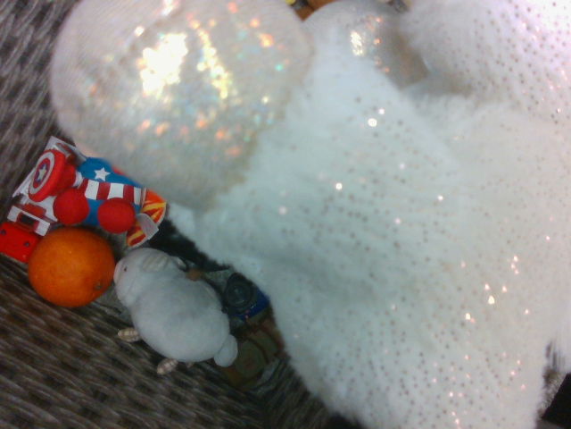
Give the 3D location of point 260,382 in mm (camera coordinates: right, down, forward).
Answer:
(-27, 181, 589)

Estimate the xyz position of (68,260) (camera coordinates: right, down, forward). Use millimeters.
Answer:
(-205, 43, 515)

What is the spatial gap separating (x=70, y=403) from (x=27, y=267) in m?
0.212

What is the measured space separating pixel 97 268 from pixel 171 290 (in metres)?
0.078

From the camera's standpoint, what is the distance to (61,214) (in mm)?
527

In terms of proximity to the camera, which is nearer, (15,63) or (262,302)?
(15,63)

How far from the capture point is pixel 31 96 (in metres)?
0.463

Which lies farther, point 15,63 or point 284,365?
point 284,365

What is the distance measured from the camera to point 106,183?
0.526 meters

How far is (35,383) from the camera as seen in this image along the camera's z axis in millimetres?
407

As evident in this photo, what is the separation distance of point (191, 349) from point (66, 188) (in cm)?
19.8

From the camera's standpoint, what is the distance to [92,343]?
19.82 inches

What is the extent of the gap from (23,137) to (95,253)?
126 millimetres

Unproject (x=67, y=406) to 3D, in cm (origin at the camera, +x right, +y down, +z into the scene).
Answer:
(-16.0, 14.1, 40.2)

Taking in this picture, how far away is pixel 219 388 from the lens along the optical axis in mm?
561

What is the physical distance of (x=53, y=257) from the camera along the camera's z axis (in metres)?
0.514

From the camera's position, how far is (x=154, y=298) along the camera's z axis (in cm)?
51.8

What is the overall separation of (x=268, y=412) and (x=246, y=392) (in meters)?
0.035

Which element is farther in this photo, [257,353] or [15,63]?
[257,353]

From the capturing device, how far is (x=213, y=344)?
1.712 feet

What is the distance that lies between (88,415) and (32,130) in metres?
0.257
